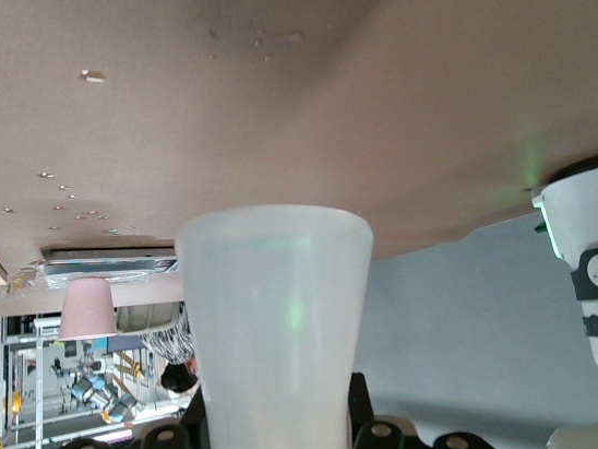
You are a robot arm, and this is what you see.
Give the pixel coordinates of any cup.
(90, 307)
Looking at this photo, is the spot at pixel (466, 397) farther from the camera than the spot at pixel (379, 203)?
Yes
